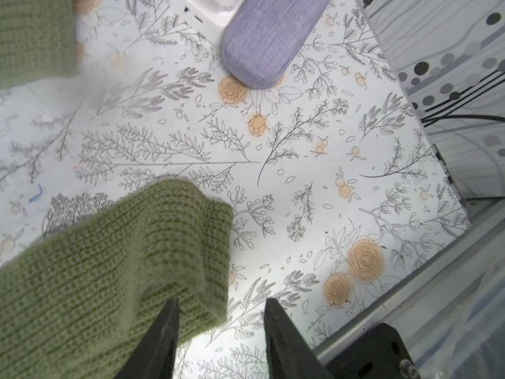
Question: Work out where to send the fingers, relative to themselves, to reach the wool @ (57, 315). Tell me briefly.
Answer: 11.9 cm left, 5.6 cm down and 3.5 cm forward to reach the wool @ (57, 315).

